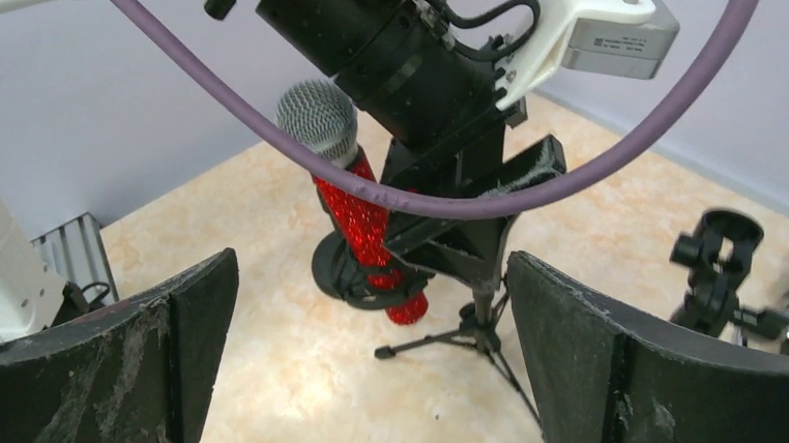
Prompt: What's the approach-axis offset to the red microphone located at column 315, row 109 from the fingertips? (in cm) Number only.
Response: 13

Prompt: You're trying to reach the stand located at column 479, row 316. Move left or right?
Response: right

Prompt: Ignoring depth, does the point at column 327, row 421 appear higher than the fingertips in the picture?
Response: no

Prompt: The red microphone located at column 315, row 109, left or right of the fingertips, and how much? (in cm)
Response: left: 4

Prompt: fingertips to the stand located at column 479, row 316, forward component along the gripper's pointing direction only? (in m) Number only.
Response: 0.10

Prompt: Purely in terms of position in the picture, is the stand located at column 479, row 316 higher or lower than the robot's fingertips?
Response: lower

